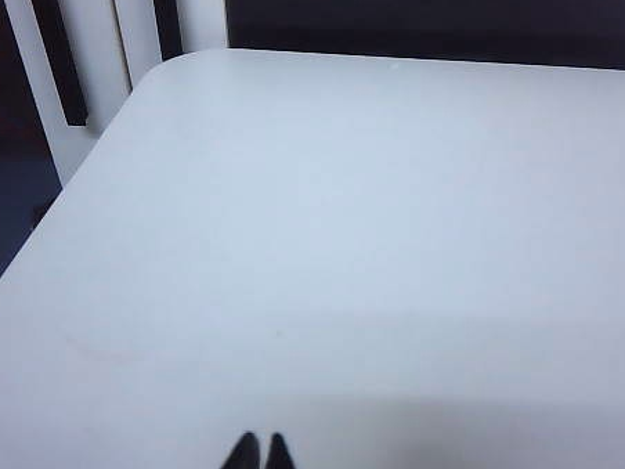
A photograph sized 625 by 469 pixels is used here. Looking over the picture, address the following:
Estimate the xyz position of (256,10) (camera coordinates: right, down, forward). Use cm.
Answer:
(-3.4, -13.6, 37.5)

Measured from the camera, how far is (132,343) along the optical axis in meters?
0.21

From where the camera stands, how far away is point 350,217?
257 mm

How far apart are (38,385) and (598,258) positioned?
7.91 inches

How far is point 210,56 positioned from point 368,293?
20.9cm

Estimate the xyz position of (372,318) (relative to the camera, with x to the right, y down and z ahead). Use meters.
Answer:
(0.021, 0.029, 0.216)

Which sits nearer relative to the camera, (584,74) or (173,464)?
(173,464)

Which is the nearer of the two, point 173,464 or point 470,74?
point 173,464

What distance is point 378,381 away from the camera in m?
0.20

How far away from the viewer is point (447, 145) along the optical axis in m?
0.30

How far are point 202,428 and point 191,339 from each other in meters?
0.03

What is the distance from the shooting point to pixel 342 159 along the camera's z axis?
0.29 metres

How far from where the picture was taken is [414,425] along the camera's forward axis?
18.6 centimetres

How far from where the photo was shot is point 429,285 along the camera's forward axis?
0.748ft

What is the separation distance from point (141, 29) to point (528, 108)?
23.7cm

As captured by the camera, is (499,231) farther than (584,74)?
No

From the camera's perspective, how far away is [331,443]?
181 millimetres
